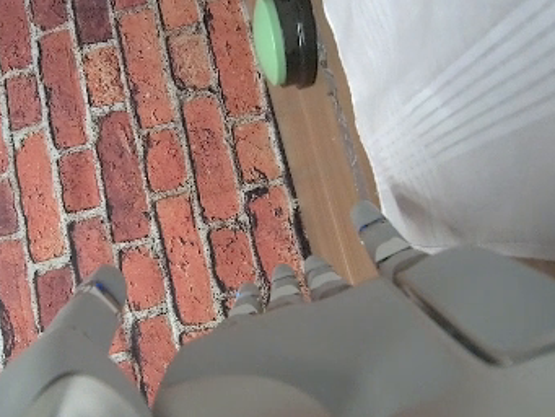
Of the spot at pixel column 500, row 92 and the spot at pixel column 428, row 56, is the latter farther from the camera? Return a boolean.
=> True
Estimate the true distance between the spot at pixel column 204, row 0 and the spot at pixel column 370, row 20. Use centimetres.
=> 46.4
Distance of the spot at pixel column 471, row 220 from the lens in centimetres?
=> 16.0
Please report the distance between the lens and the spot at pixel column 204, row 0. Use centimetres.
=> 57.3
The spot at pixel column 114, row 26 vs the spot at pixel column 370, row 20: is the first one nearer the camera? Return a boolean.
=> False
